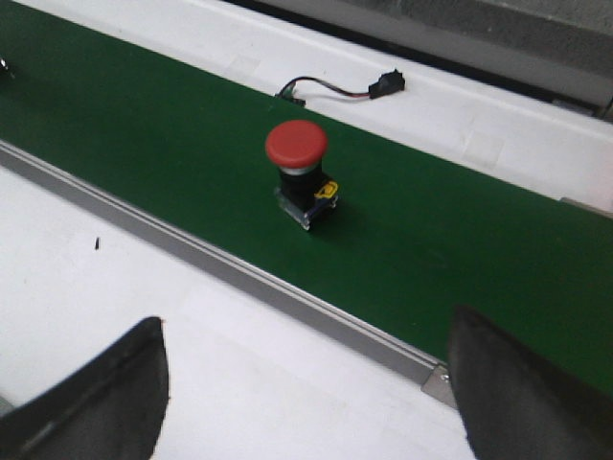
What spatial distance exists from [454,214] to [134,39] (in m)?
0.44

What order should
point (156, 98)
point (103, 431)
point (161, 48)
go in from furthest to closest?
point (161, 48) → point (156, 98) → point (103, 431)

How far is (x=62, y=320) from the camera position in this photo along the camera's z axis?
388 mm

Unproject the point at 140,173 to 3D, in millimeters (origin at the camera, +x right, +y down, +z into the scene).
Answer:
(-129, -36, 374)

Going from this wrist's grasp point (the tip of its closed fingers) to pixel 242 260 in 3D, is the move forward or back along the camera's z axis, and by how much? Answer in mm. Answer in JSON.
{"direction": "forward", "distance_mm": 213}

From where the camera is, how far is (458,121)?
0.47 meters

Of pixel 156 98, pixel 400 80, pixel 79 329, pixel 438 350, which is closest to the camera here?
pixel 438 350

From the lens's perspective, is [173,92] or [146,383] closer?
[146,383]

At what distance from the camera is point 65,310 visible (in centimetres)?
39.2

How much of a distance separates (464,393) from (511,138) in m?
0.41

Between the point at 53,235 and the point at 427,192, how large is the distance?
1.089ft

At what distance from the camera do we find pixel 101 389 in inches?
3.16

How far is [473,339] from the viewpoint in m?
0.10

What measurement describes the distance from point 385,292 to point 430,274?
0.03 m

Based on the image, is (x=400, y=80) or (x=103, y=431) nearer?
(x=103, y=431)

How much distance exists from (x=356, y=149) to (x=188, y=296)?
0.604ft

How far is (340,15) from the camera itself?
0.54 m

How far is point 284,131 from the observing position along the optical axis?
0.30 metres

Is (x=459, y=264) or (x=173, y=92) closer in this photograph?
(x=459, y=264)

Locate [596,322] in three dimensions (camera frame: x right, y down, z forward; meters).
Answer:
(0.181, 0.064, 0.294)

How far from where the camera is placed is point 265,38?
0.56m

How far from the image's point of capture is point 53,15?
1.605ft

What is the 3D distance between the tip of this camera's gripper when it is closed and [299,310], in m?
0.24

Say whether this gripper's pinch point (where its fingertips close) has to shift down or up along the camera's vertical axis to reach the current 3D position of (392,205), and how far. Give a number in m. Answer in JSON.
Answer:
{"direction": "up", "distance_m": 0.042}

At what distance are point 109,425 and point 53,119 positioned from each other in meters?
0.40

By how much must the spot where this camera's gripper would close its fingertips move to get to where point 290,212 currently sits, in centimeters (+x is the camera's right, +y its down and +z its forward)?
(-1.2, -3.7, 22.1)

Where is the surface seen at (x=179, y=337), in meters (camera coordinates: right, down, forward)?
(-0.098, 0.094, 0.375)
